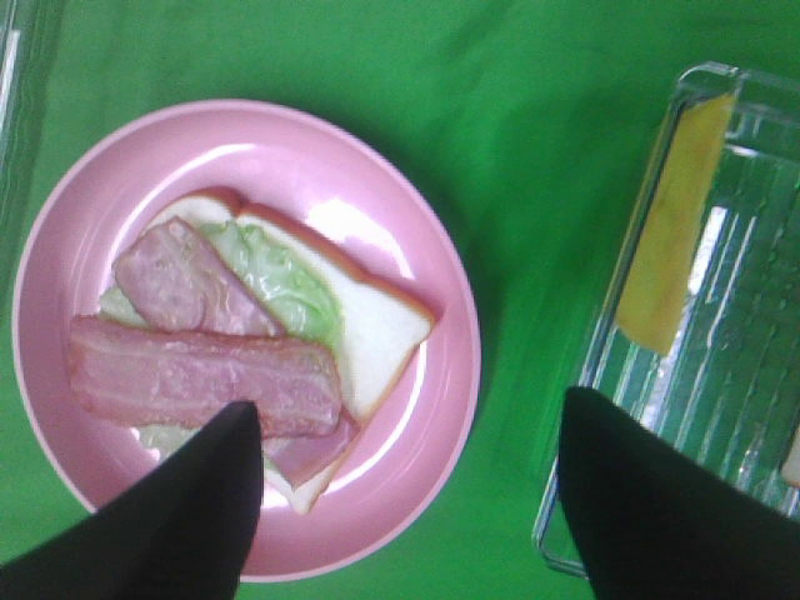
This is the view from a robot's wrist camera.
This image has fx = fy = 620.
Approach-axis distance from fingertips to the plate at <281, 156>, please. Round it.
Answer: 7 inches or so.
The plate sideways from the fingers: how far? Round it.
Answer: That's 2 inches left.
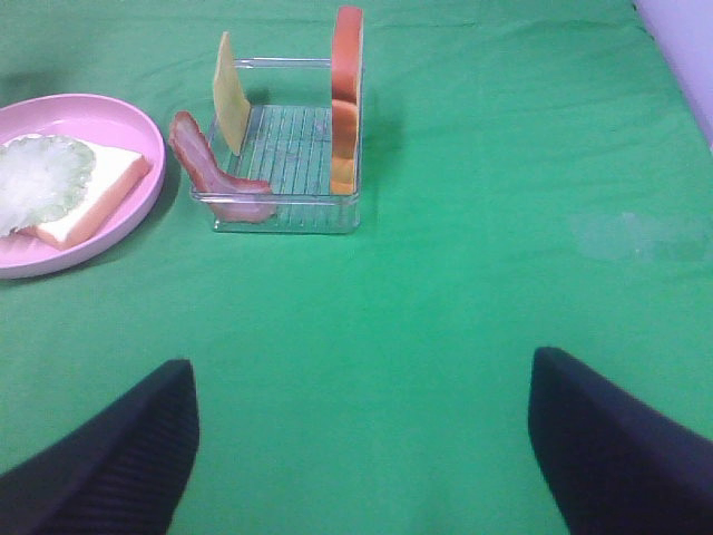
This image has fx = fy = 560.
Approach-axis distance from fingertips to the bacon strip at <186, 139>, please. Round it.
Answer: 13 inches or so.
The bacon strip at <186, 139> sideways from the fingers: how far? Round it.
Answer: That's 5 inches left.
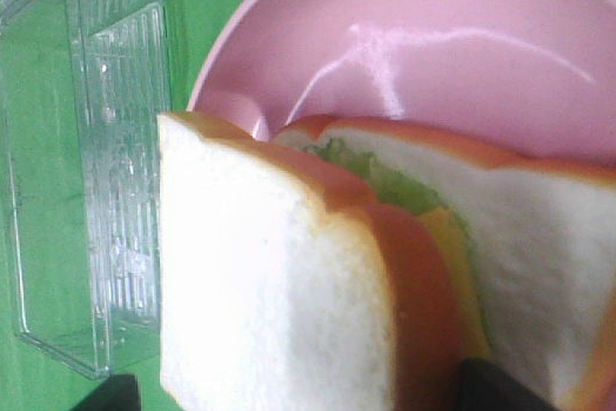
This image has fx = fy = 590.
Approach-axis distance from fingertips to the plate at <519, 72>, please. Round it.
Answer: 2 inches or so.
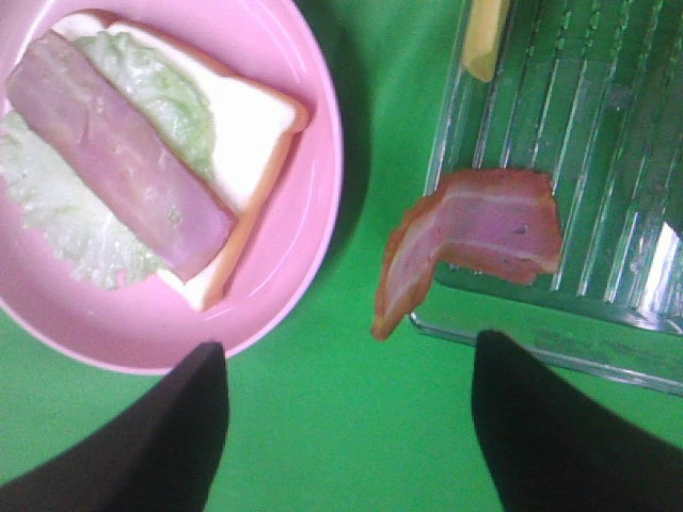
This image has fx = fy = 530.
Approach-axis distance from fingertips to the plate at <136, 330>, please. Round it.
Answer: 6 inches or so.
